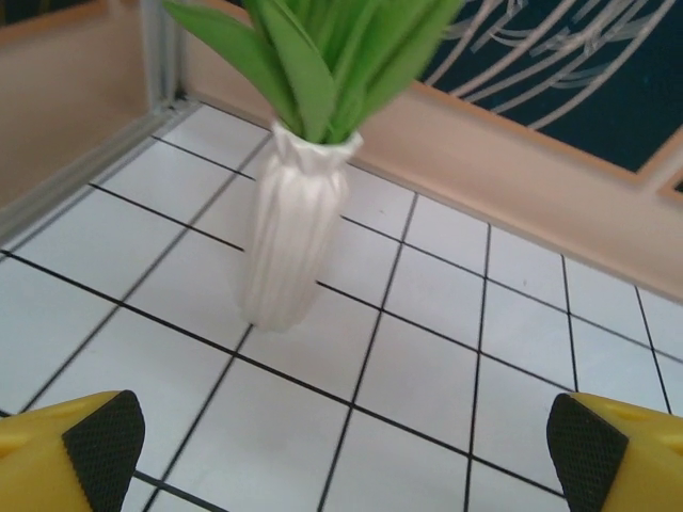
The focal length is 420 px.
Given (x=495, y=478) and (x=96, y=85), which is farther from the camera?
(x=96, y=85)

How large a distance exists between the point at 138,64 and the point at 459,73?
0.385 meters

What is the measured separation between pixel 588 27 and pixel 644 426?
0.456 m

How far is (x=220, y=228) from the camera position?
0.408 metres

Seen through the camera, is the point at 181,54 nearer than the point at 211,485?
No

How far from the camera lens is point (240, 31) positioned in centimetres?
16.3

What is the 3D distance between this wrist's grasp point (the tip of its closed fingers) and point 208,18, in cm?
14.5

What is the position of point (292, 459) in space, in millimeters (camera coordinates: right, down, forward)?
(-32, 139, 290)

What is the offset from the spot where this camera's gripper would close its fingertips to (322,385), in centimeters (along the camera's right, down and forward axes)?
(-1.5, 6.6, 23.8)

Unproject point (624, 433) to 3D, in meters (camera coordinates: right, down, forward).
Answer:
(0.048, 0.029, 0.070)

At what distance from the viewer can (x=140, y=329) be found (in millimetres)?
322

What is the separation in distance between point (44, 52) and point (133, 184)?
0.137m

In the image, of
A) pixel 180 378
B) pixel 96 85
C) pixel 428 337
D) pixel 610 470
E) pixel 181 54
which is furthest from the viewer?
pixel 181 54

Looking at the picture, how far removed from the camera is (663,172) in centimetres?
46.7

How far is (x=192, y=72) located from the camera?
1.843 ft

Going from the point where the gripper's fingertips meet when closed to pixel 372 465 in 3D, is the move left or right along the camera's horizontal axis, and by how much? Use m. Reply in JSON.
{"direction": "right", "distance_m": 0.023}

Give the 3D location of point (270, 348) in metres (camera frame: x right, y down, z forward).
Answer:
(-0.056, 0.072, 0.340)

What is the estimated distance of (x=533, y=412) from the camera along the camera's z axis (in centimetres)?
36.6

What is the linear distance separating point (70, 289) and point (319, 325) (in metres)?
0.200

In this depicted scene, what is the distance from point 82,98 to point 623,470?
53.6 cm

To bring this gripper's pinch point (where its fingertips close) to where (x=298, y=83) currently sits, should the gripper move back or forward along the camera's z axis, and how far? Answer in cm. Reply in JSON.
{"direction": "forward", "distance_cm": 8.5}

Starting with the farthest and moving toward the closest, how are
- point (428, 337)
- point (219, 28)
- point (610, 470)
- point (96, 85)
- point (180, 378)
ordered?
point (96, 85)
point (428, 337)
point (180, 378)
point (219, 28)
point (610, 470)

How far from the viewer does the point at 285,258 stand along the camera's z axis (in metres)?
0.281

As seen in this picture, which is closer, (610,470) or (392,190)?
(610,470)

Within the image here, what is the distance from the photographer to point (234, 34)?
0.162 metres

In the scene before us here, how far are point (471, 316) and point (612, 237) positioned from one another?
0.843ft

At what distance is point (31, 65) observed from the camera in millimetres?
375
